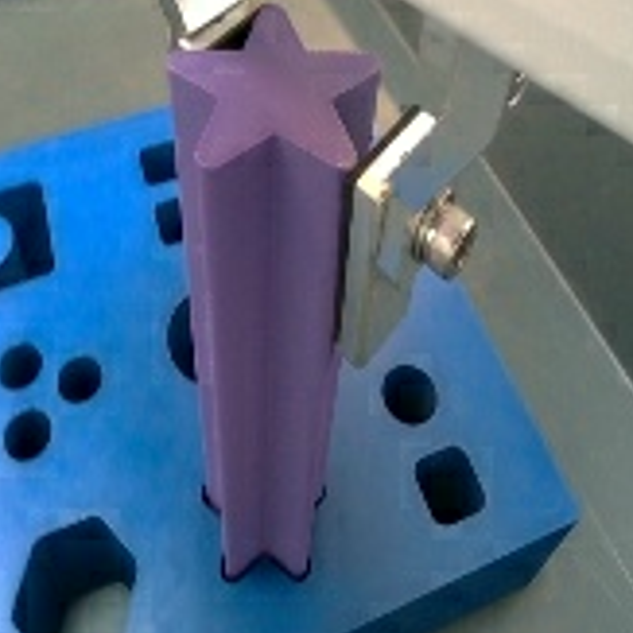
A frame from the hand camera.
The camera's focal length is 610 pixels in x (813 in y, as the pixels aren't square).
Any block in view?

Yes

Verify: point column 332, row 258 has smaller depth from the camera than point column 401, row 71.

Yes

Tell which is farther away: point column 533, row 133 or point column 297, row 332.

Between point column 533, row 133 and point column 297, row 332, the one lying at greater depth is point column 533, row 133.

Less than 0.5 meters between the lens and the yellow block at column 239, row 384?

The camera can't see the yellow block from here.

